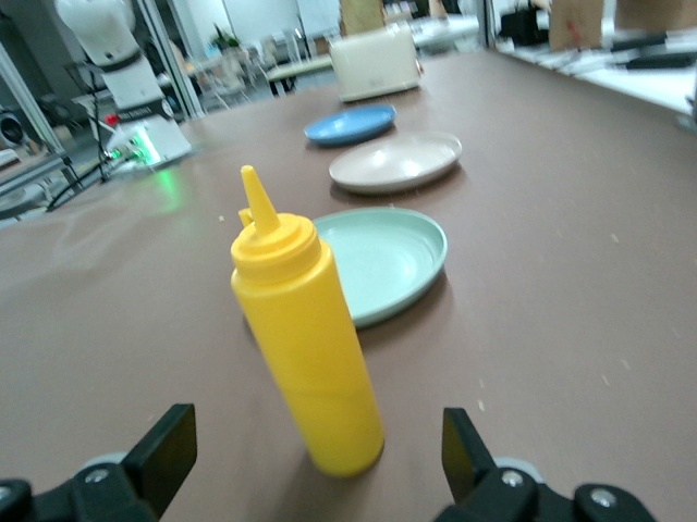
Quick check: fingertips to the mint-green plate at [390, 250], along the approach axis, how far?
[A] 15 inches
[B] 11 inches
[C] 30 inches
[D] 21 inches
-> B
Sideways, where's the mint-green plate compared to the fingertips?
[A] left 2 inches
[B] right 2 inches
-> B
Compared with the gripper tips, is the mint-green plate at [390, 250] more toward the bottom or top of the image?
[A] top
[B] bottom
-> A
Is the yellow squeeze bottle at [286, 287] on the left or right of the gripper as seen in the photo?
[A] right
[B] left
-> B
